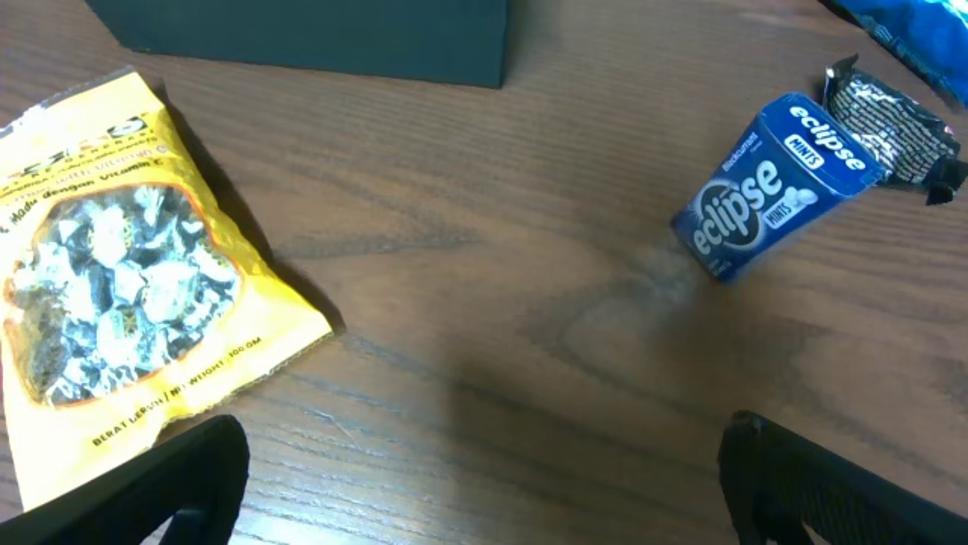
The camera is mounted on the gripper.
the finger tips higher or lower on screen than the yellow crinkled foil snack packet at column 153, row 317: lower
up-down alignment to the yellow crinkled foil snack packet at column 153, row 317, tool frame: down 21 mm
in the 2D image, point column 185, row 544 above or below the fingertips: below
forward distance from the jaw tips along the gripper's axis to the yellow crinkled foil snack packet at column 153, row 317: 87 mm
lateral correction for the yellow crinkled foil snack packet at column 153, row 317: left
